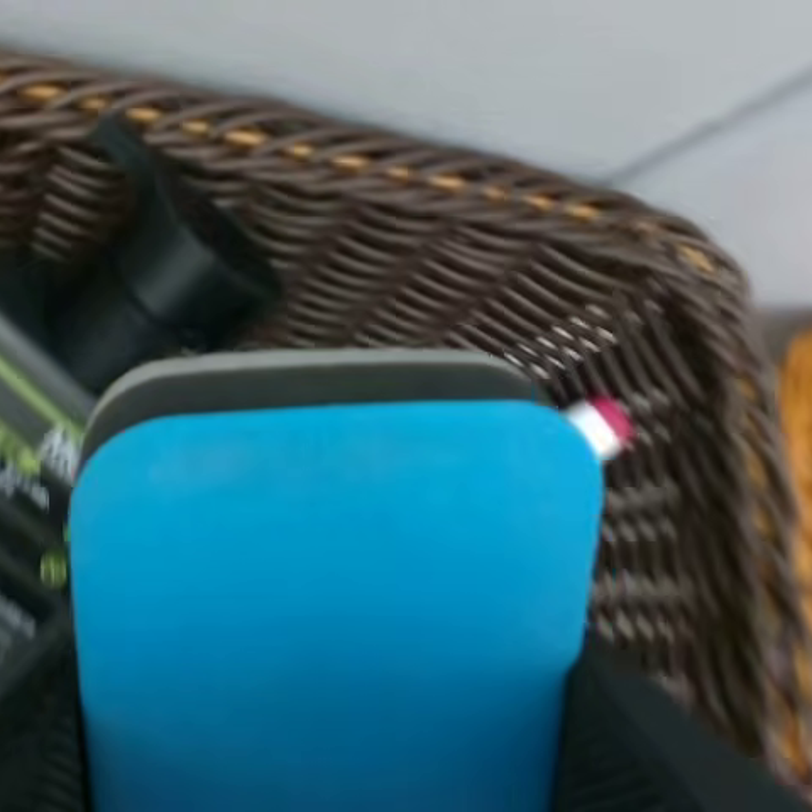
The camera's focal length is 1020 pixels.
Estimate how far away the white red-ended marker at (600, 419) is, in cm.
25.9
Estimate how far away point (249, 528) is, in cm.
9.8
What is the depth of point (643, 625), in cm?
26.2
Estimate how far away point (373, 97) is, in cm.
22.2
